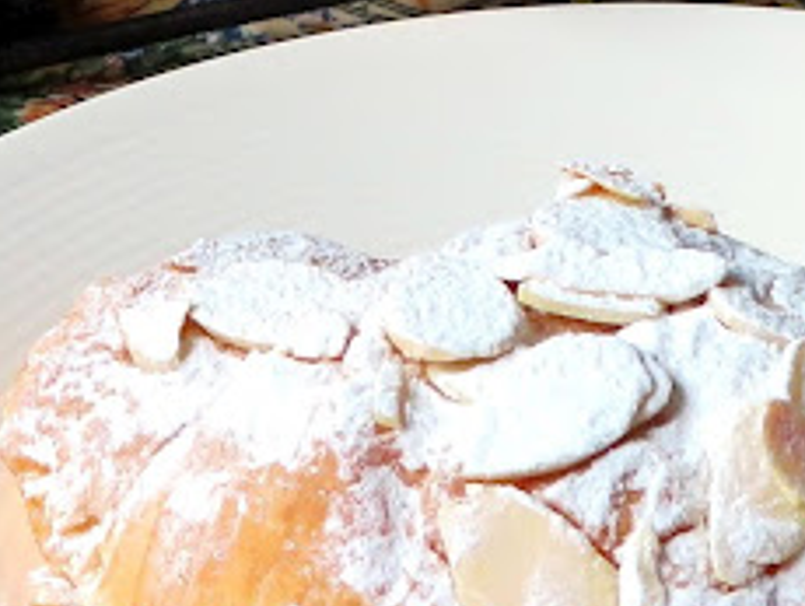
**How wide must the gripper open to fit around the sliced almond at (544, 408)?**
11 millimetres.

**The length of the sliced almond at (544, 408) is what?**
20 millimetres.

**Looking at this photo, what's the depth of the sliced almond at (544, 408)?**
350 millimetres.

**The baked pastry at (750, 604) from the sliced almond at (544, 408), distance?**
27 millimetres.

